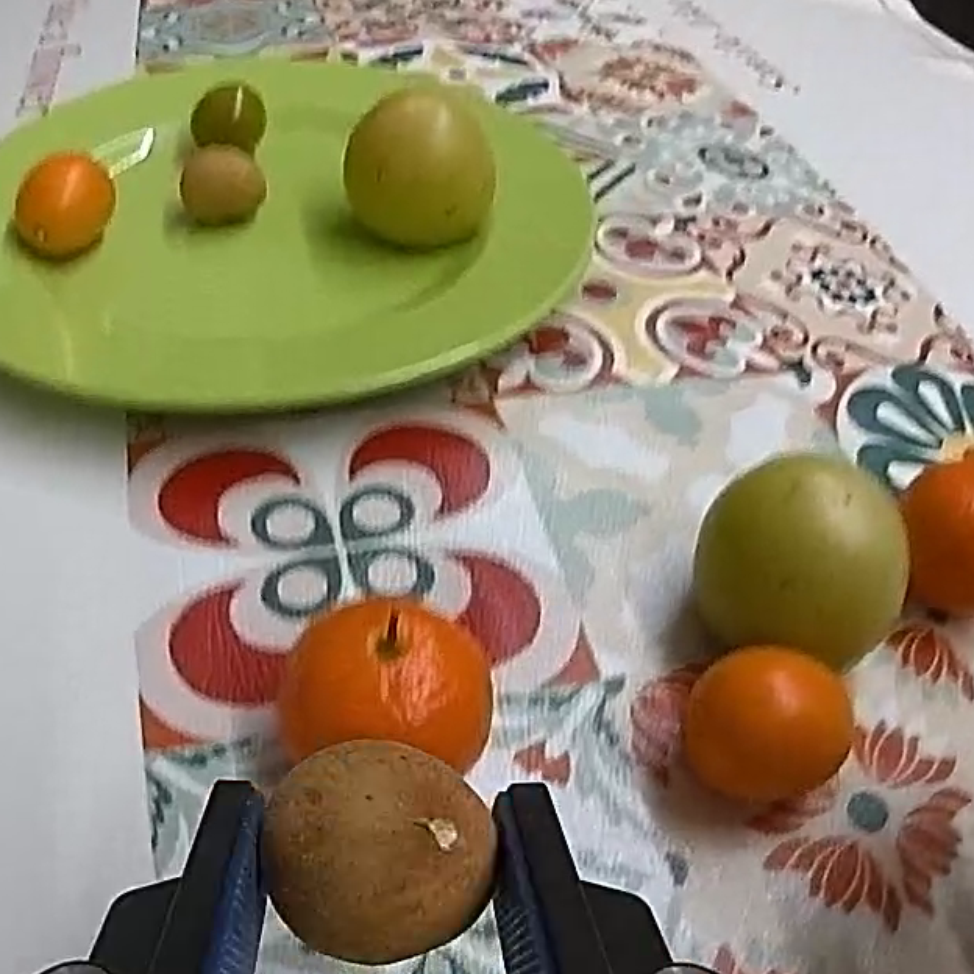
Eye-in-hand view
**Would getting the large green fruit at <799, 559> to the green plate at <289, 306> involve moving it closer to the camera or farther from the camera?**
Farther

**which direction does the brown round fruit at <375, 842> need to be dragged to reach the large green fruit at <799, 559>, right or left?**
Right

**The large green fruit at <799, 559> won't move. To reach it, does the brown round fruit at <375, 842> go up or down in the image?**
Up

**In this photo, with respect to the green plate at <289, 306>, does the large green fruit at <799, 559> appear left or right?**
Right

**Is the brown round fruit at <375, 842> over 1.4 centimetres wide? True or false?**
True

